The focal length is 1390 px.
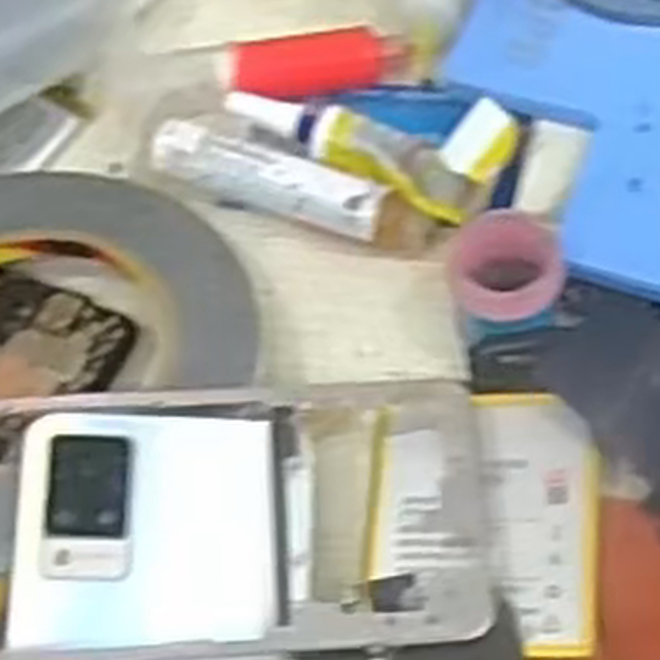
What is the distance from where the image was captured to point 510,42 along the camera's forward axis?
1.379 ft

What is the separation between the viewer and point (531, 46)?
0.42m

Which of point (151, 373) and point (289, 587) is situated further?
point (151, 373)

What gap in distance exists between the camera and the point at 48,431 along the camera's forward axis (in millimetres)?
362

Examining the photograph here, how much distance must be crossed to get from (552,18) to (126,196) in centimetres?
13.6

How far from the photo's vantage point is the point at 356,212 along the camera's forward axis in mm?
406

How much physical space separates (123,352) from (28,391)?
28mm

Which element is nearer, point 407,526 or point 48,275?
point 407,526

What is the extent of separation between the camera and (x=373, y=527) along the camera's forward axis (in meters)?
0.37

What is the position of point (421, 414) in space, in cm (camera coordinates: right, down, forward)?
(2.4, 2.2, 37.2)

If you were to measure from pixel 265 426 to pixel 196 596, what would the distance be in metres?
0.05

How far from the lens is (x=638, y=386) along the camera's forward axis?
37.4 centimetres

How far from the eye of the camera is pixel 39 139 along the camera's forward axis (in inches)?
18.00

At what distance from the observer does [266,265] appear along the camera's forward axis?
16.64 inches

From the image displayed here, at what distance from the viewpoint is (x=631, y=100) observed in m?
0.40

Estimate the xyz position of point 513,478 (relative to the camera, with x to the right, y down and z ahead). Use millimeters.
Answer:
(48, 39, 360)

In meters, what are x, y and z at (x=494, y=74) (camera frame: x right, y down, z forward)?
(0.049, -0.075, 0.417)

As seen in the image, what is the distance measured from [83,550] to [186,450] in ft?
0.12

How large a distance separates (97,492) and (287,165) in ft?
0.38

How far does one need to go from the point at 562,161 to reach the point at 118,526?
0.16 m

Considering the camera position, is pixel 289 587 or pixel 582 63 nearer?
pixel 289 587
